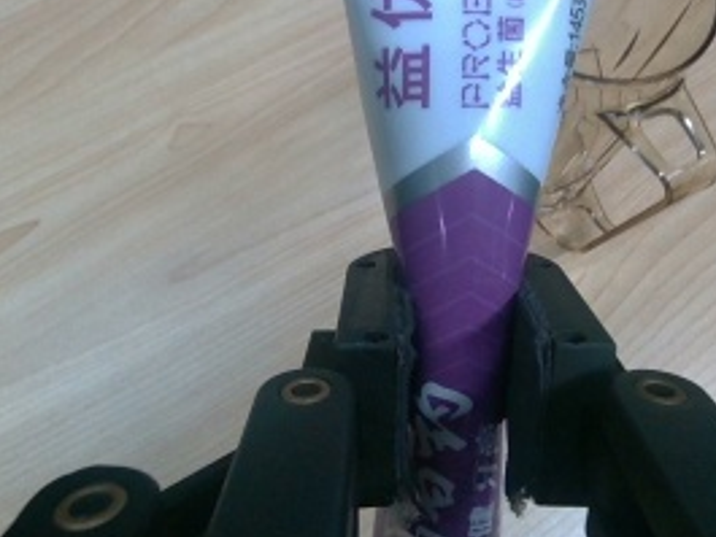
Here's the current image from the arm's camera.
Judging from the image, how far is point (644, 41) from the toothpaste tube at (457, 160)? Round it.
~0.18 metres
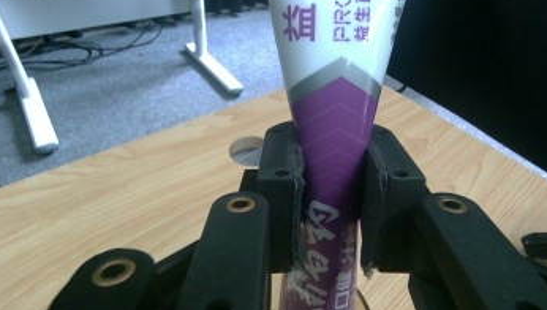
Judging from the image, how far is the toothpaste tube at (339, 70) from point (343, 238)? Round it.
~0.04 metres
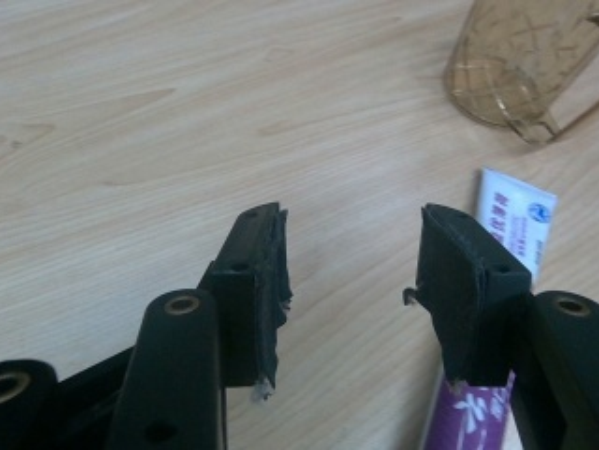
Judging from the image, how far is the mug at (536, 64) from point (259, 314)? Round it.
~0.24 metres
